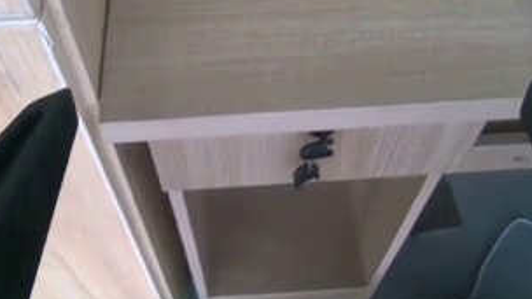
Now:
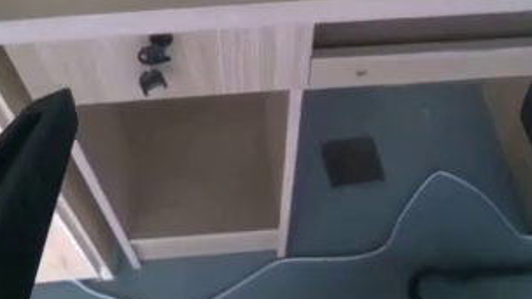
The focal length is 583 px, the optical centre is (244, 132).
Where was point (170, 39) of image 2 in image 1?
[333, 134]
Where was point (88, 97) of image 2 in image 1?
[222, 183]
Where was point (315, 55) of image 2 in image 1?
[476, 144]
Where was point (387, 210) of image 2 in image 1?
[468, 261]
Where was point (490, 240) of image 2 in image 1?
out of view
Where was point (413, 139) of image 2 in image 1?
[490, 183]
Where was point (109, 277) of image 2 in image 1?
out of view
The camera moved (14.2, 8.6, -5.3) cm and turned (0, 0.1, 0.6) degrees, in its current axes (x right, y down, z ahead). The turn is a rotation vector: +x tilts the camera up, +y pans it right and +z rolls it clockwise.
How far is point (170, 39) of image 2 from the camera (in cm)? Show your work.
In image 1: (333, 134)
Lens distortion: small
With the camera's turn undone = (333, 134) rotated by (0, -0.1, -0.6) degrees = (332, 133)
Parallax in x = 332 - 170 = 162 px
Pixels from centre = 332 - 244 = 88 px
Depth = (focal length * move right - pixels from centre * move ahead) / parallax = (583 * 14.2 - 88 * (-5.3)) / 162 = (8278.6 - (-466.4)) / 162 = 8745 / 162 = 54.0 cm
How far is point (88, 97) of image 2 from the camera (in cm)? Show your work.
In image 1: (222, 183)
Lens distortion: small
With the camera's turn undone = (222, 183) rotated by (0, -0.1, -0.6) degrees = (222, 183)
Parallax in x = 222 - 88 = 134 px
Pixels from centre = 222 - 244 = -22 px
Depth = (focal length * move right - pixels from centre * move ahead) / parallax = (583 * 14.2 - (-22) * (-5.3)) / 134 = (8278.6 - 116.6) / 134 = 8162 / 134 = 60.9 cm
